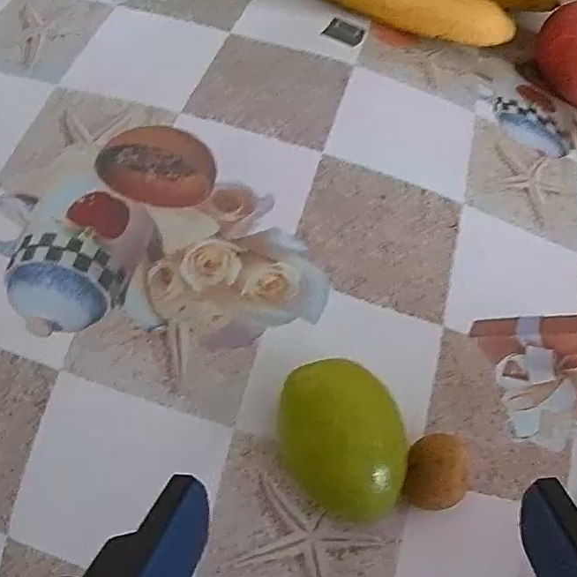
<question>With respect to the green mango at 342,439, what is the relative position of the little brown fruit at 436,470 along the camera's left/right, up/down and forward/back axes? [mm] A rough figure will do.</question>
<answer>30 millimetres to the right, 14 millimetres down and 17 millimetres forward</answer>
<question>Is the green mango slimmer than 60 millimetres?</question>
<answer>yep</answer>
